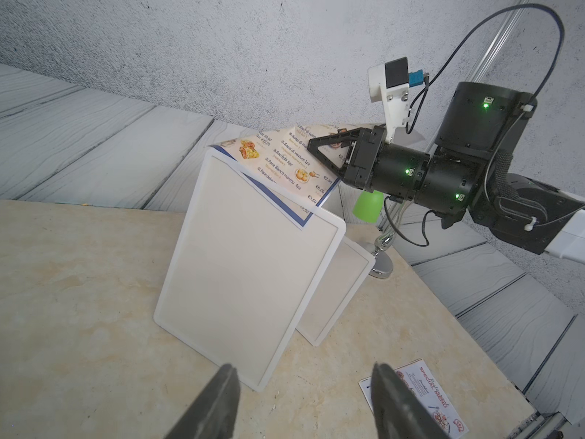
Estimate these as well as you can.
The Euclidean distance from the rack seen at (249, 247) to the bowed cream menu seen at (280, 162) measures 11.8 centimetres.
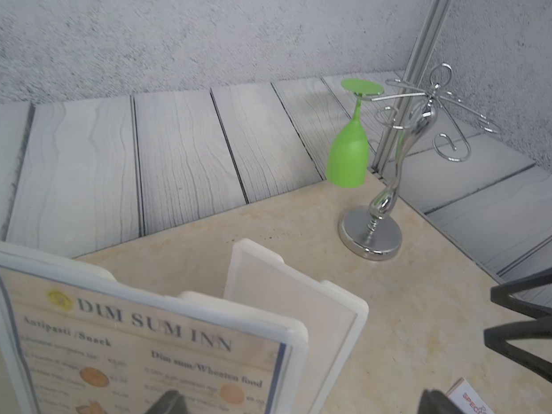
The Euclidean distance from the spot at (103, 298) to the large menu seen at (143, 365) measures 5.5 centimetres.
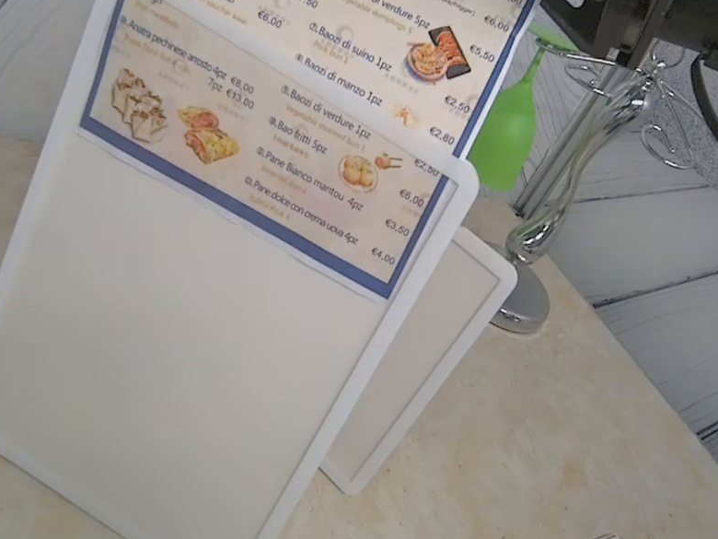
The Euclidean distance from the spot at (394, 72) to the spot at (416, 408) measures 25.0 centimetres.
